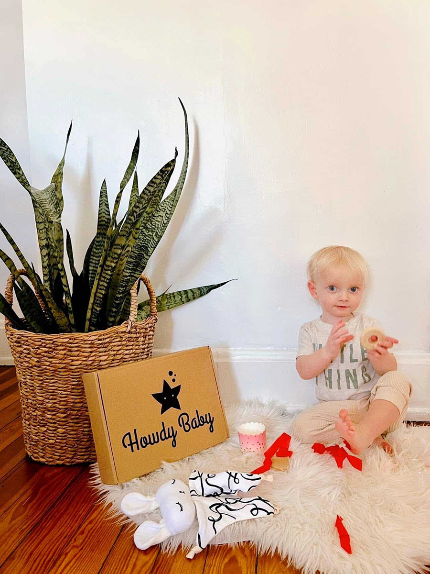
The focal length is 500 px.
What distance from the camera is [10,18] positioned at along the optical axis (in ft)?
7.86

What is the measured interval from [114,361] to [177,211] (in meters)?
0.62

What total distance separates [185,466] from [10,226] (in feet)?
5.56

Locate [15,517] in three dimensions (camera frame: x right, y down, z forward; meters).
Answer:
(-0.45, 0.52, 1.13)

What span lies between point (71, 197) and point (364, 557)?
141 centimetres

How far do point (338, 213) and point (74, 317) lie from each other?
35.9 inches

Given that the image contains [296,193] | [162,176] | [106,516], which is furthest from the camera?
[296,193]

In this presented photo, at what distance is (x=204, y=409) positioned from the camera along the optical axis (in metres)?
1.43

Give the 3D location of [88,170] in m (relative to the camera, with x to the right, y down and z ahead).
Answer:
(-0.44, -0.41, 1.74)

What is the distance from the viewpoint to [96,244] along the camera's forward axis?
1439 mm

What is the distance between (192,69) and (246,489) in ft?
4.28

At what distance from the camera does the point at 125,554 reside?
1.00 metres

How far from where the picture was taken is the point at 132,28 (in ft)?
5.45

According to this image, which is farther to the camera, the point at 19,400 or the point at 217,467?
the point at 19,400

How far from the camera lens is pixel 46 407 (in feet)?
4.42

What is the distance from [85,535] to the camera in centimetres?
107

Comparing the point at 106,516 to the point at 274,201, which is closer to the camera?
the point at 106,516

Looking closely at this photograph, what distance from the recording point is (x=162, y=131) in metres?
1.69

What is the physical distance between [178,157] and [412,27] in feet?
2.76

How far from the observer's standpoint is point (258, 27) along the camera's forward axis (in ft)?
5.29

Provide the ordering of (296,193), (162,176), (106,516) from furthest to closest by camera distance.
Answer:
(296,193)
(162,176)
(106,516)

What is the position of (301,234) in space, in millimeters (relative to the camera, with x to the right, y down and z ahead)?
(294, -178, 1685)

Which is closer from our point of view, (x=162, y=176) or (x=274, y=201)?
(x=162, y=176)
